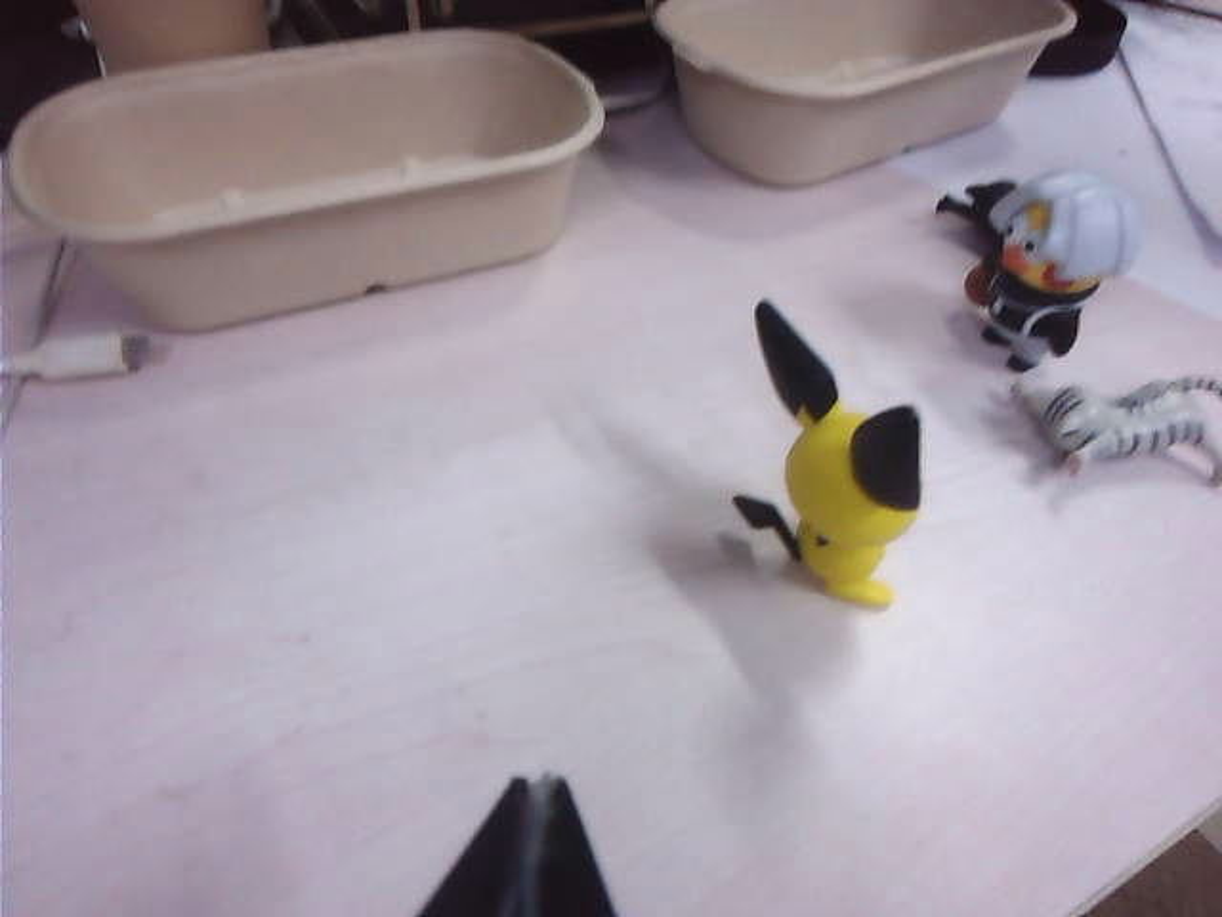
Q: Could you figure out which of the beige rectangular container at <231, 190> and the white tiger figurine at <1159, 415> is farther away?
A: the beige rectangular container
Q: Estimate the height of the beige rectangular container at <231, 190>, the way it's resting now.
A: 0.049 m
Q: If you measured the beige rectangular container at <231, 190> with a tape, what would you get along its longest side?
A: 0.173 m
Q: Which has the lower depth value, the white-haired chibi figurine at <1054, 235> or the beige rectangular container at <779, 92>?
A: the white-haired chibi figurine
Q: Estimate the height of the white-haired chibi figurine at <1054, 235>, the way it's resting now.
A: 0.060 m
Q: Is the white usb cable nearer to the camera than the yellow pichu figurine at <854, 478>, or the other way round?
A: the yellow pichu figurine
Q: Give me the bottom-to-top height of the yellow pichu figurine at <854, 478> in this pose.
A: 0.064 m
